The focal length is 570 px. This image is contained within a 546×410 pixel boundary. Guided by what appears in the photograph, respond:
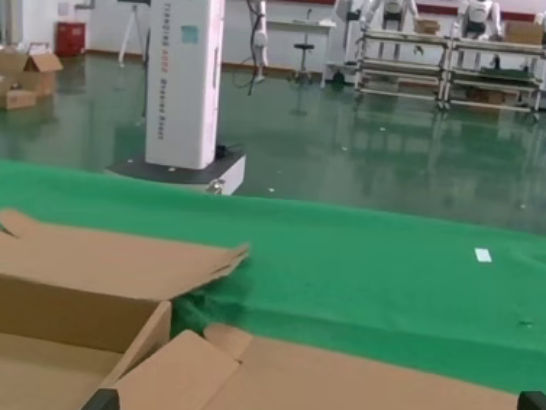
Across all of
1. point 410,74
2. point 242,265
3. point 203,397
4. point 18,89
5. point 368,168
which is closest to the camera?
point 203,397

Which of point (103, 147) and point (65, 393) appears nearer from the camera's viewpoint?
point (65, 393)

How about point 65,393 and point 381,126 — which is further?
point 381,126

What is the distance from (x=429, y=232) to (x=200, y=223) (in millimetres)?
305

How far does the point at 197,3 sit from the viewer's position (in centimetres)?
242.7

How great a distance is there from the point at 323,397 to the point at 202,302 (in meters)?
0.17

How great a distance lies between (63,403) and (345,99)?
579.9cm

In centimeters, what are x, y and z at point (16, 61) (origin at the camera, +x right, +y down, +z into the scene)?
(-223.2, -124.8, 485.5)

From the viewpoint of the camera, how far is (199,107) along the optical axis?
2576 millimetres

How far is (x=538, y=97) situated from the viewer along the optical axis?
5874 mm

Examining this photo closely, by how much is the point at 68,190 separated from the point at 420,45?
18.825 ft

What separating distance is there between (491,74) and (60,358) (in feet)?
20.10

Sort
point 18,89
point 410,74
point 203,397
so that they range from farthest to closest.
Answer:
point 410,74, point 18,89, point 203,397

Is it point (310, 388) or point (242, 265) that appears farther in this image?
point (242, 265)

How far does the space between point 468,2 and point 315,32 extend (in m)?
1.71

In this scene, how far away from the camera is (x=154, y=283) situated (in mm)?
516

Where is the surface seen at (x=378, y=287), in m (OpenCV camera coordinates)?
(0.113, 0.087, 0.612)

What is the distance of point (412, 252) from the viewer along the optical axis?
27.68 inches

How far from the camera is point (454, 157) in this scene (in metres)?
4.29

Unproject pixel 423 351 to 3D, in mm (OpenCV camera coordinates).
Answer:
(132, 128, 504)

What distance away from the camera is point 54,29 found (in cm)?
667.1

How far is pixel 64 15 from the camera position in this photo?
674.6 cm

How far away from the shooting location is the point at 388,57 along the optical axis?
614.4 cm
